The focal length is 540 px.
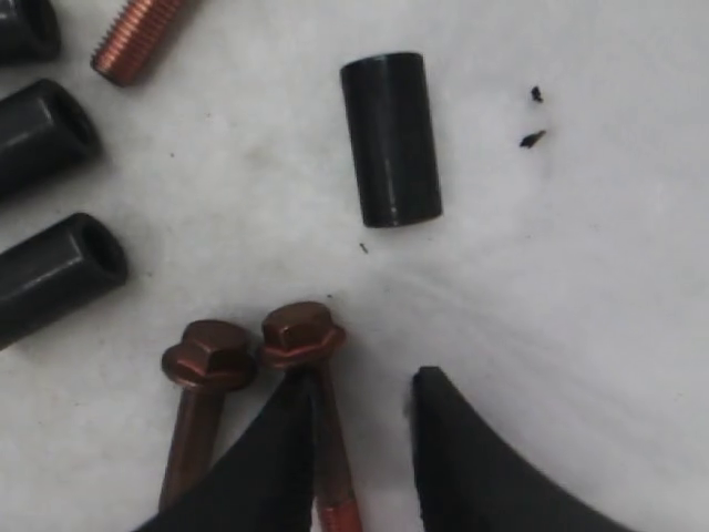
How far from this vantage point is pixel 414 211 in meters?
0.11

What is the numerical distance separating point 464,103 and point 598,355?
68 mm

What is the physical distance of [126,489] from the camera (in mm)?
130

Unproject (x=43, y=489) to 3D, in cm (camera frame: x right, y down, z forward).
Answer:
(-7.4, 5.8, 12.8)

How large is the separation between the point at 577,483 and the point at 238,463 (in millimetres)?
96

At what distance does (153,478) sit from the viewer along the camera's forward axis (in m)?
0.13

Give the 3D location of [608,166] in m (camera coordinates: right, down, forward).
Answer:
(0.056, -0.017, 0.123)

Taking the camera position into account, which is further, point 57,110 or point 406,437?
point 406,437

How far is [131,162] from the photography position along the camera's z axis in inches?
4.55

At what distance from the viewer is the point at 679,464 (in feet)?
0.45

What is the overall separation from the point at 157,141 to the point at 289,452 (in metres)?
0.07

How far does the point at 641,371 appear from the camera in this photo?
13.3 centimetres

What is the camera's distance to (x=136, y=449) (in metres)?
0.13

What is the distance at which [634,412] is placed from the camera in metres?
0.14

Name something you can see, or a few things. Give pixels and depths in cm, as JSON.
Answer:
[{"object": "lone sleeve", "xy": [390, 139], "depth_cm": 10.4}]

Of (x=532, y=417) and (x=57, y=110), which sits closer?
(x=57, y=110)

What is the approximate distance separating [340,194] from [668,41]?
0.08m
